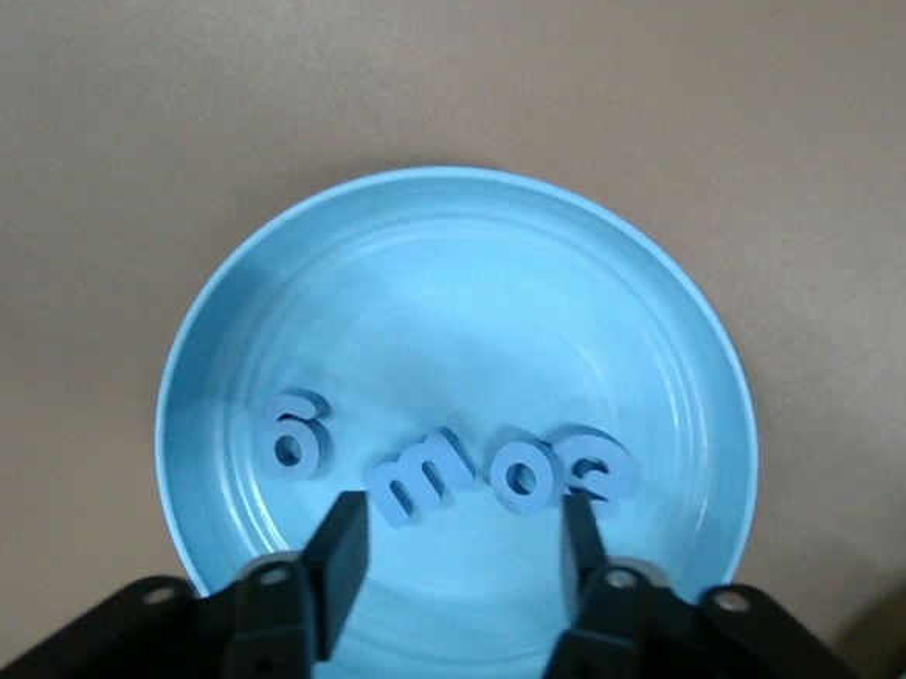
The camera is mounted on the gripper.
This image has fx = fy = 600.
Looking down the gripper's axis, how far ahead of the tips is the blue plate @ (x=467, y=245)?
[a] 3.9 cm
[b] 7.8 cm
[a] 3.9 cm
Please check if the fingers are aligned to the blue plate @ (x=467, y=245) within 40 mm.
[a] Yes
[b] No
[b] No
